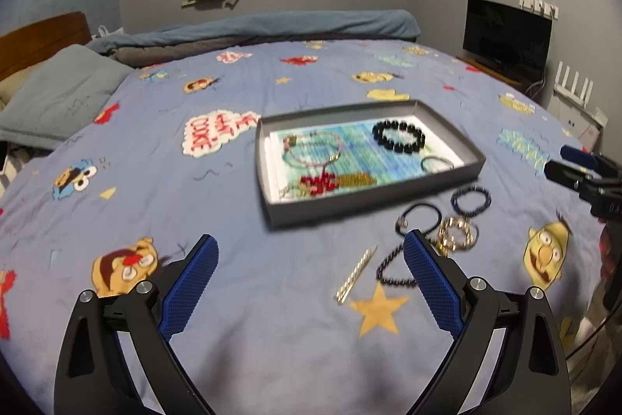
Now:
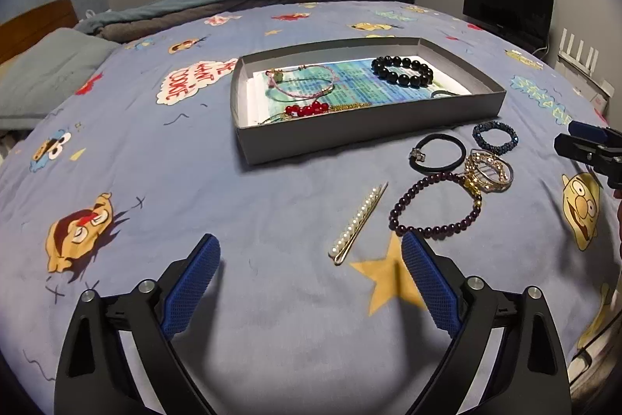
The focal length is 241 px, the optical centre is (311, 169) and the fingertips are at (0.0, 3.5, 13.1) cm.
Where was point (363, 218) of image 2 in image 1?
[358, 271]
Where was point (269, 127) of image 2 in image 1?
[292, 204]
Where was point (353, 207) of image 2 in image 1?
[351, 264]
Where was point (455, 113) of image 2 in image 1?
[439, 181]
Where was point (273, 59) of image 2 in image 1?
[288, 122]
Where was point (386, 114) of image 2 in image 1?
[381, 191]
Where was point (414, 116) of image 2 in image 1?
[403, 189]
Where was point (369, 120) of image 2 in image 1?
[368, 196]
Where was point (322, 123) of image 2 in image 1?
[332, 200]
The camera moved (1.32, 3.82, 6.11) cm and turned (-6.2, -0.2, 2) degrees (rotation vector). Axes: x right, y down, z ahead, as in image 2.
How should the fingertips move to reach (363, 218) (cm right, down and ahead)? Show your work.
Match in image 1: (358, 271)
Lens distortion: too large to triangulate
Depth ≈ 14.2 cm
Right of the camera = (x - centre x) * depth / focal length = (363 - 311) * 14.2 / 241 = 3.1 cm
Down from the camera = (y - centre y) * depth / focal length = (218 - 169) * 14.2 / 241 = 2.9 cm
From the fingertips = (right, down, depth) - fingertips = (3.1, 2.9, 14.2) - (0.0, 3.5, 13.1) = (3.1, -0.6, 1.1) cm
Between the fingers? maybe
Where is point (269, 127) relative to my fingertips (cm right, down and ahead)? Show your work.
Match in image 1: (292, 204)
Lens distortion: small
With the camera's turn undone = (292, 204) rotated by (6.2, 0.2, -2) degrees = (294, 178)
Shift in y = 178 - 127 = 51 px
Pixels from centre = 178 - 169 = 9 px
Depth = (focal length * move down - pixels from centre * move ahead) / shift = (241 * 3.82 - 9 * 6.11) / 51 = (920.62 - 54.99) / 51 = 865.63 / 51 = 17.0 cm
Right of the camera = (x - centre x) * depth / focal length = (269 - 311) * 17.0 / 241 = -3.0 cm
Down from the camera = (y - centre y) * depth / focal length = (127 - 169) * 17.0 / 241 = -3.0 cm
From the fingertips = (right, down, depth) - fingertips = (-3.0, -3.0, 17.0) - (0.0, 3.5, 13.1) = (-3.0, -6.5, 3.9) cm
Between the fingers? no
